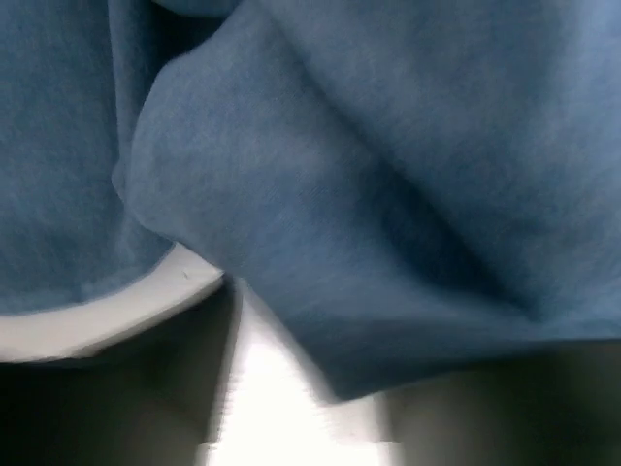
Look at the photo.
Along the camera's viewing axis, the spot at pixel column 16, row 122 is 16.5 centimetres out.
Between the spot at pixel column 42, row 186 and the spot at pixel column 380, row 164, the one more in the foreground is the spot at pixel column 380, row 164.
The distance of the spot at pixel column 380, row 164 from the spot at pixel column 45, row 133 is about 15.6 centimetres.
Looking through the camera, the spot at pixel column 45, row 133 is about 16.9 centimetres away.
The spot at pixel column 16, row 122 lies at a distance from the spot at pixel column 42, row 186 of about 2.9 centimetres.
